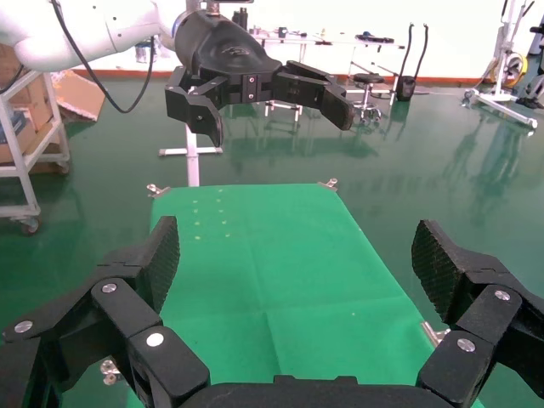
Let me know the depth of the point at 7,150. I need it in centimeters. Roughly is fine. Spell it out.
Answer: One hundred eighty-nine centimetres
Let me know the depth of the point at 185,286. I need it in centimeters. Roughly is fine. Spell it out.
Answer: Ninety-six centimetres
Let me know the depth of the point at 327,286. I need it in centimeters. Roughly is fine. Spell it out.
Answer: Ninety-five centimetres
